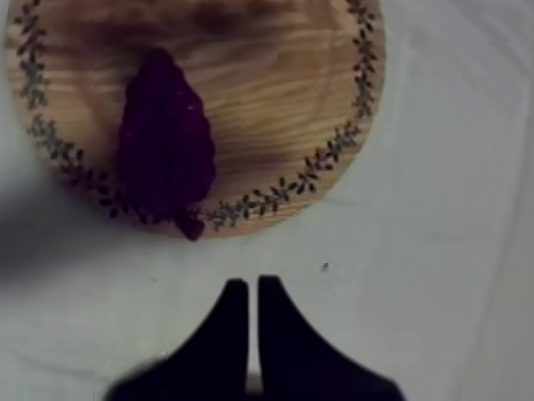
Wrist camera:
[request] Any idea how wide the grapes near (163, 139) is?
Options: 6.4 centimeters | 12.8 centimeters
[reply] 6.4 centimeters
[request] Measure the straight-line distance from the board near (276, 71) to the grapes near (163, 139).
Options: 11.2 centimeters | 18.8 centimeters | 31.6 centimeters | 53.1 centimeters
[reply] 11.2 centimeters
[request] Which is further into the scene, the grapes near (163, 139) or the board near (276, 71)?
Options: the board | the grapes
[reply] the board
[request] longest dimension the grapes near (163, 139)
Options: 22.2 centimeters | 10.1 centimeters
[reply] 10.1 centimeters
